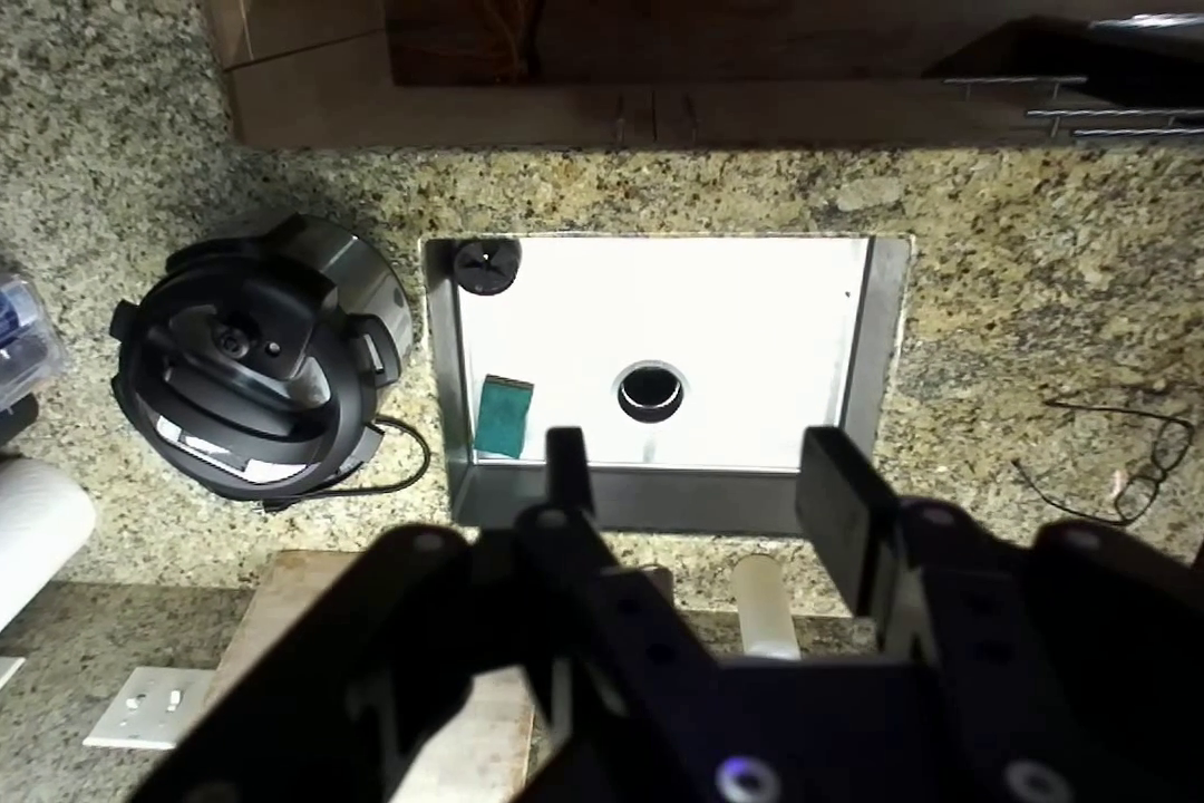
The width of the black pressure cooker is 0.281 meters.
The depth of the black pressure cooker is 0.678 meters.
